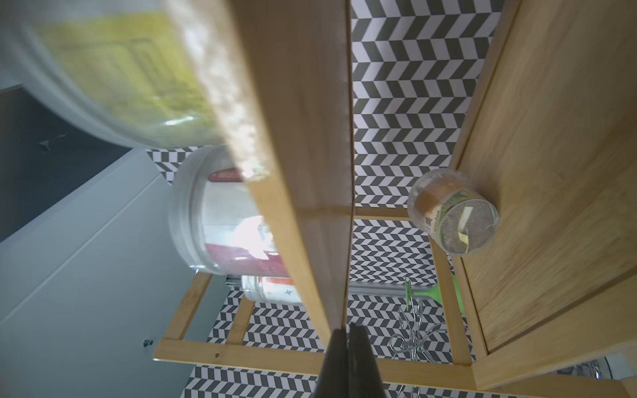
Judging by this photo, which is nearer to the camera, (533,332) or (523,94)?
(533,332)

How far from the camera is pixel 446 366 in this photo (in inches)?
8.48

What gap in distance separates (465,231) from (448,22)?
27.4cm

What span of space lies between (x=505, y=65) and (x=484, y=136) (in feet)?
0.182

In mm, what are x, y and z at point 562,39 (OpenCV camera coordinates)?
(139, -93, 134)

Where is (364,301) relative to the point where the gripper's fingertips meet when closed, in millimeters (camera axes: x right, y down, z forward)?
(111, 239, 627)

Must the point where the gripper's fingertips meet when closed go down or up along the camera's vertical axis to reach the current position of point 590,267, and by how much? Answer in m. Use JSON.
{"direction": "up", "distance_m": 0.022}

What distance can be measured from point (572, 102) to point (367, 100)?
0.291m

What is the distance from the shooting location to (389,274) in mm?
731

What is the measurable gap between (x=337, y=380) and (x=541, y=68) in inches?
8.26

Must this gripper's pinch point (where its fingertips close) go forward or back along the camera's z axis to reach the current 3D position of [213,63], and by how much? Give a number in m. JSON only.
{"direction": "back", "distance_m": 0.060}

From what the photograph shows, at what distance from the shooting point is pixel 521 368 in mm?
150

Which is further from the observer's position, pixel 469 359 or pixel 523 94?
pixel 469 359

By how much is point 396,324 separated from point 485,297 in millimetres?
546

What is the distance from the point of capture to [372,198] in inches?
20.32

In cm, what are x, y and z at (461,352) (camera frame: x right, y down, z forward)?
(12.9, 13.5, 22.0)

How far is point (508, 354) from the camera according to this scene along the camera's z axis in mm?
164

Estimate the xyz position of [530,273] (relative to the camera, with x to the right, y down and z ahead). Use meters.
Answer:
(0.135, 0.042, 0.150)

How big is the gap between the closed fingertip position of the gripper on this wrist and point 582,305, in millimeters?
131

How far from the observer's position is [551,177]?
13.7 centimetres

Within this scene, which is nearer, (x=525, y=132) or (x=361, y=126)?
(x=525, y=132)

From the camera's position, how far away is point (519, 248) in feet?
0.528

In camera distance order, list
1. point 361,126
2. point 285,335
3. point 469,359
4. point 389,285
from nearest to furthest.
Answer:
point 469,359, point 361,126, point 285,335, point 389,285

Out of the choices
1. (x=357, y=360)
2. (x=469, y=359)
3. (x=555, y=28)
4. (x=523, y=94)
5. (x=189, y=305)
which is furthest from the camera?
(x=189, y=305)

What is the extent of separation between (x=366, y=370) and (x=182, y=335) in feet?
0.863

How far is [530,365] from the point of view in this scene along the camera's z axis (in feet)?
0.467

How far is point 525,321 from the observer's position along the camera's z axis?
0.498ft
